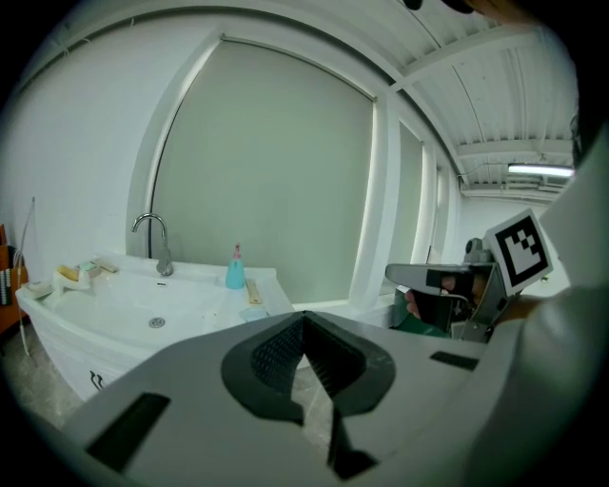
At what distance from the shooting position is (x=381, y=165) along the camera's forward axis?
1.043 meters

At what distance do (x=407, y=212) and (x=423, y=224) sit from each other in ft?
1.182

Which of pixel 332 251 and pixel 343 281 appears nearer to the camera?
pixel 332 251

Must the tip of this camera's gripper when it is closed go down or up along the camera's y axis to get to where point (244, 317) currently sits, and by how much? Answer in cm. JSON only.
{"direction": "down", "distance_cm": 15.6}

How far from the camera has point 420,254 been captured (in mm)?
1524

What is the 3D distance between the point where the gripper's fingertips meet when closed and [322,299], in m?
1.119

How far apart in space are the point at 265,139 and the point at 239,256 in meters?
0.730

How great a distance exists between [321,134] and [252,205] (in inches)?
28.33

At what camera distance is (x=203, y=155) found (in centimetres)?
64.0

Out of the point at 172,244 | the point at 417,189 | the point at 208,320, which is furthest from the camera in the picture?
the point at 417,189

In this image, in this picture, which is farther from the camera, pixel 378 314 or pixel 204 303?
pixel 378 314

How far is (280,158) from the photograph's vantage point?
82.1cm

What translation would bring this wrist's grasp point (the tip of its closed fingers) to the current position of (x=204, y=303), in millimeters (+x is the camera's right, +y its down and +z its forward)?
(-327, 139, 271)

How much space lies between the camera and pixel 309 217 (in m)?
0.974

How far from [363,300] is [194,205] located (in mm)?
1379

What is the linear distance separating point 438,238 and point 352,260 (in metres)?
1.935

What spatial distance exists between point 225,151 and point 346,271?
123.9 cm

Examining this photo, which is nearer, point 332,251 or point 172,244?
point 172,244

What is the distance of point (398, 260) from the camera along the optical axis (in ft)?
4.794

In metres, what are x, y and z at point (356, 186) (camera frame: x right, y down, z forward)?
(0.422, -0.462, 1.094)

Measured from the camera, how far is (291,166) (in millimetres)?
860

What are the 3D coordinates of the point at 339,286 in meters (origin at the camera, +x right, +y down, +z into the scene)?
(0.298, 0.378, 1.193)

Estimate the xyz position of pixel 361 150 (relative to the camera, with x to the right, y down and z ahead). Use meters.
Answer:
(0.481, -0.793, 1.058)

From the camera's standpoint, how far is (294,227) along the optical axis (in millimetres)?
942

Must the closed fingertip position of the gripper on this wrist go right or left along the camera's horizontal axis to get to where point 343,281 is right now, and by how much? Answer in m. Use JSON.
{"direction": "right", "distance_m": 0.323}

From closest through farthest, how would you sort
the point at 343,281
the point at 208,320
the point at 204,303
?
the point at 208,320, the point at 204,303, the point at 343,281

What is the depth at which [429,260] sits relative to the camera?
1962 millimetres
